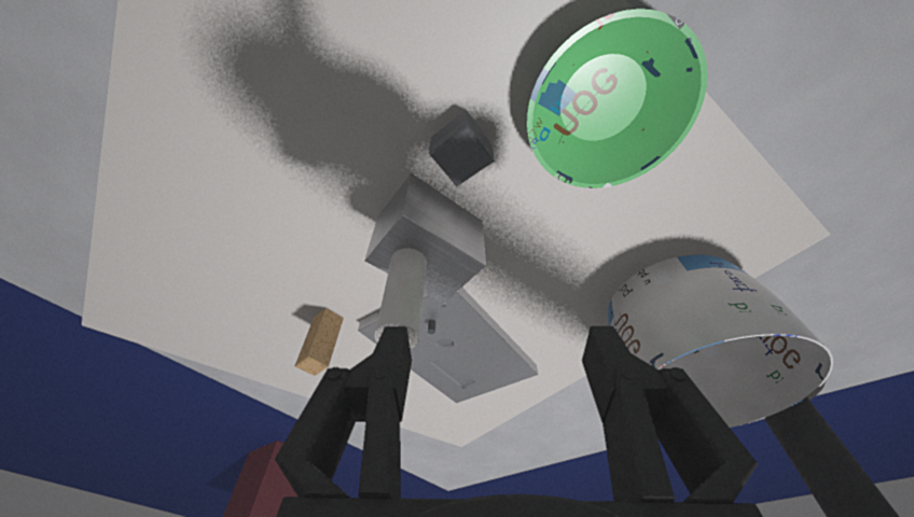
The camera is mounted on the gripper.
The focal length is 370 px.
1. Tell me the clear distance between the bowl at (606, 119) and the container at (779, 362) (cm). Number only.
9.5
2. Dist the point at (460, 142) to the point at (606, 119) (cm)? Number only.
8.5
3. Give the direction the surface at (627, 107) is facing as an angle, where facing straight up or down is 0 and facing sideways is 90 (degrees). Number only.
0
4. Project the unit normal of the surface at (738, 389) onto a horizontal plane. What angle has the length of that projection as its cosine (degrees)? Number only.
2
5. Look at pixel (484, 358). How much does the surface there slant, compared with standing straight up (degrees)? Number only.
90
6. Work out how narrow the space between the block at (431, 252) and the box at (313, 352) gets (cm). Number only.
11.0
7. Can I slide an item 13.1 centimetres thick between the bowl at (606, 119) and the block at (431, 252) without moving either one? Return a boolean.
false
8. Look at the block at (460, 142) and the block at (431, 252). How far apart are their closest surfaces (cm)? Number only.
2.1
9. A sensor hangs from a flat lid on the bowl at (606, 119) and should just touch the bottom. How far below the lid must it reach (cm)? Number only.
1.9
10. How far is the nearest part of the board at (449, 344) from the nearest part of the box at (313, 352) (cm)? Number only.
1.4
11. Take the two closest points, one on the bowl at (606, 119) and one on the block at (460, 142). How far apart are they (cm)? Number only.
2.1
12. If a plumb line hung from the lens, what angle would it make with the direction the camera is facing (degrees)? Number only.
40
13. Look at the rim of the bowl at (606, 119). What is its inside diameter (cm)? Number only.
8.2
